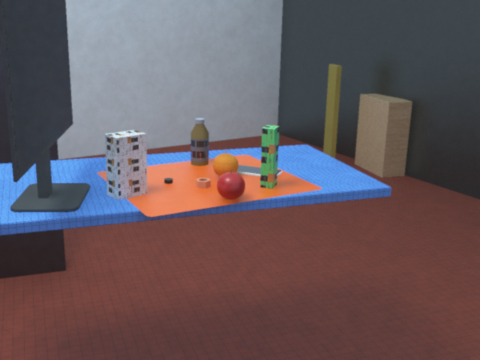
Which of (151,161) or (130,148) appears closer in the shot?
(130,148)

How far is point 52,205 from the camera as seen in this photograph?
147.9 centimetres

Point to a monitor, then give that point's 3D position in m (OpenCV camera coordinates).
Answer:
(37, 99), at (-0.481, -0.192, 1.395)

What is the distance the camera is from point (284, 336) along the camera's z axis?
2359 mm

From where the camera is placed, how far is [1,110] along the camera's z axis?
2575 millimetres

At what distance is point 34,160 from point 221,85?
4283mm

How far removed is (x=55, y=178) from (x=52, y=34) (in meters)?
0.428

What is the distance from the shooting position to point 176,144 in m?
5.451

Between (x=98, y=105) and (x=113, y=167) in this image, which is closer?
(x=113, y=167)

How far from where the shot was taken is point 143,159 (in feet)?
5.198

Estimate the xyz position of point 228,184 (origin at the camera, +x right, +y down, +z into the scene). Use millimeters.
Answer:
(-31, 11, 1550)

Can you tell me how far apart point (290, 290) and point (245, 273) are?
0.889 ft

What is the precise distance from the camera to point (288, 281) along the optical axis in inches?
111.26

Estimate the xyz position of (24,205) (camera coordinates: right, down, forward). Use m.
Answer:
(-0.543, 0.063, 1.479)

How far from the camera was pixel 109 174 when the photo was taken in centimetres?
157.0

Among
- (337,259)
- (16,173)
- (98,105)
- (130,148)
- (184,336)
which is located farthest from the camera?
(98,105)

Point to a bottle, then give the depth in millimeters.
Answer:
(199, 143), 1887 millimeters

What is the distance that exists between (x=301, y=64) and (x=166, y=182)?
409.6cm

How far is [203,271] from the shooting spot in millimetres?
2907
